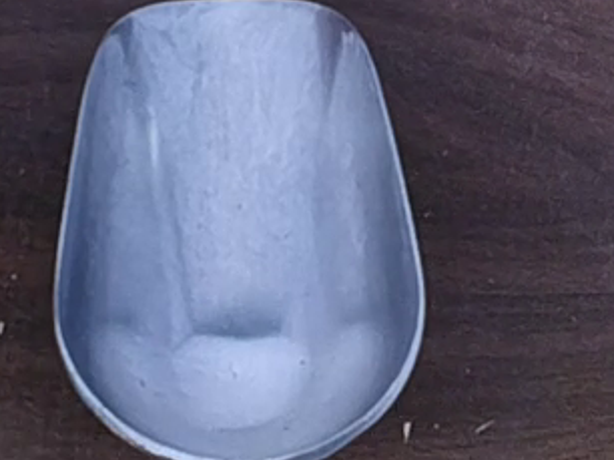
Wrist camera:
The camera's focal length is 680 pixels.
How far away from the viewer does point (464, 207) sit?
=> Approximately 19.2 centimeters
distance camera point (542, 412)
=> Approximately 18.8 centimeters
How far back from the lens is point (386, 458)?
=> Approximately 17.4 centimeters
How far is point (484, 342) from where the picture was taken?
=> Approximately 18.7 centimeters
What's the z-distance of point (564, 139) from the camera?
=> Approximately 20.5 centimeters
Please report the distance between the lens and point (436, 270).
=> Approximately 18.6 centimeters
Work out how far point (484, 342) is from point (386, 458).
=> Approximately 4.2 centimeters
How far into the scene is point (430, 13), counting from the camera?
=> Approximately 20.0 centimeters
